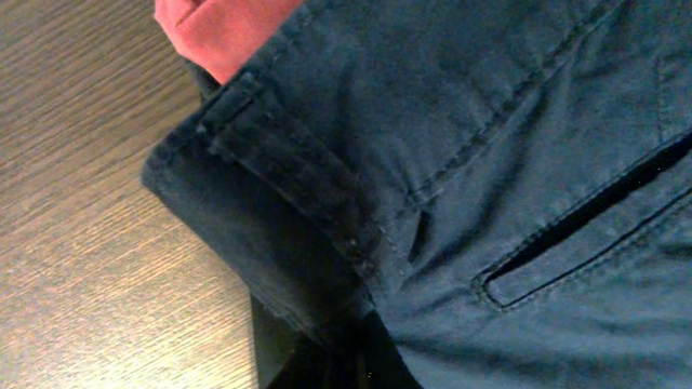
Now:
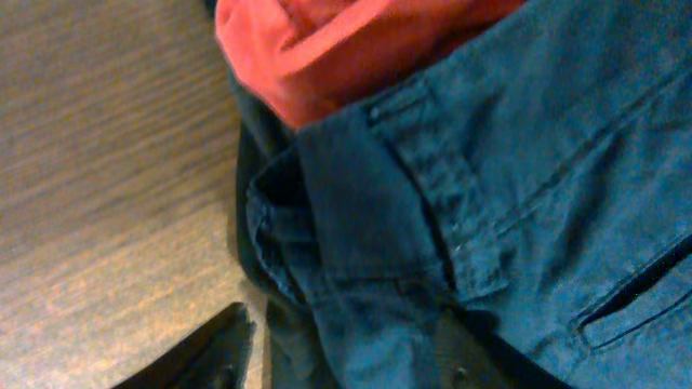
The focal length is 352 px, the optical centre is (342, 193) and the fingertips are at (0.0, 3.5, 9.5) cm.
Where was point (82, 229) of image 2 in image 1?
[90, 186]
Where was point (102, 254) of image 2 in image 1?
[106, 206]
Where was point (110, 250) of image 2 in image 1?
[112, 203]
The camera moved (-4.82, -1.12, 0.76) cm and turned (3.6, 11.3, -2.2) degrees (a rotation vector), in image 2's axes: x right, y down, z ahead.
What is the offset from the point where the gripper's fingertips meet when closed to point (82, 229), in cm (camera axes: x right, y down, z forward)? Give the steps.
Match in image 1: (90, 186)
Lens distortion: small
With the camera's turn undone = (90, 186) rotated by (-3.6, -11.3, 2.2) degrees = (-34, 196)
Disparity in x = -34 - 82 = -116 px
Pixels from centre = -34 - 342 = -376 px
Depth = (focal length * move right - pixels from centre * move ahead) / disparity = (352 * (-4.82) - (-376) * 0.76) / (-116) = (-1696.64 - (-285.76)) / (-116) = -1410.88 / (-116) = 12.2 cm
Right of the camera = (x - centre x) * depth / focal length = (82 - 342) * 12.2 / 352 = -9.0 cm
Down from the camera = (y - centre y) * depth / focal length = (229 - 193) * 12.2 / 352 = 1.2 cm
Offset = (right, down, depth) - fingertips = (-9.0, 1.2, 12.2) - (0.0, 3.5, 9.5) = (-9.0, -2.3, 2.7) cm
Between the fingers? no
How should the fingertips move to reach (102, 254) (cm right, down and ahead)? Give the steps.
Match in image 1: (106, 206)
Lens distortion: small
With the camera's turn undone = (106, 206) rotated by (-3.6, -11.3, 2.2) degrees = (-14, 220)
Disparity in x = -14 - 102 = -116 px
Pixels from centre = -14 - 342 = -356 px
Depth = (focal length * move right - pixels from centre * move ahead) / disparity = (352 * (-4.82) - (-356) * 0.76) / (-116) = (-1696.64 - (-270.56)) / (-116) = -1426.08 / (-116) = 12.3 cm
Right of the camera = (x - centre x) * depth / focal length = (102 - 342) * 12.3 / 352 = -8.4 cm
Down from the camera = (y - centre y) * depth / focal length = (254 - 193) * 12.3 / 352 = 2.1 cm
Offset = (right, down, depth) - fingertips = (-8.4, 2.1, 12.3) - (0.0, 3.5, 9.5) = (-8.4, -1.4, 2.8) cm
Between the fingers? no
